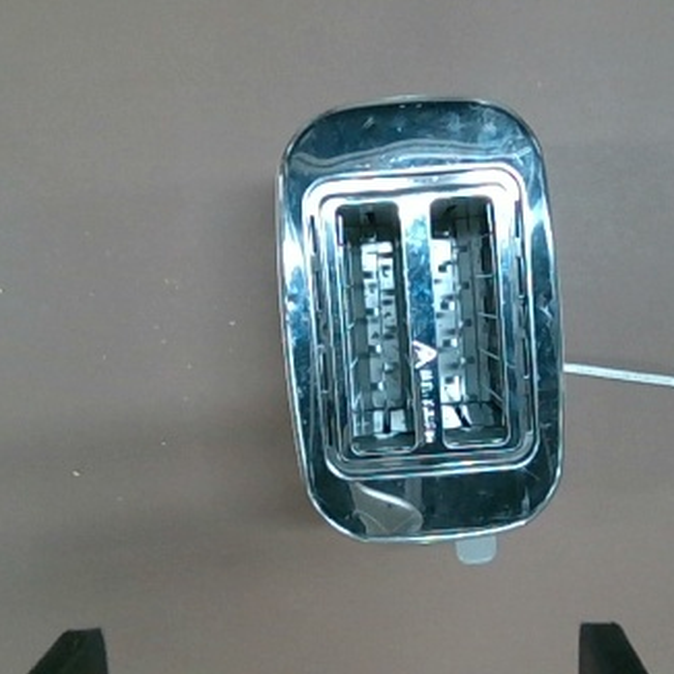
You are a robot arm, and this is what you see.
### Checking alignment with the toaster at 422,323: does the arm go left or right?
Measured against the claw, the toaster at 422,323 lies right.

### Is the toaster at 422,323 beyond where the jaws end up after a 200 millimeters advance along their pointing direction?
Yes

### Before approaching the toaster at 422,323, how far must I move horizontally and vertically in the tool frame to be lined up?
Move 27 millimeters right and 41 millimeters up.

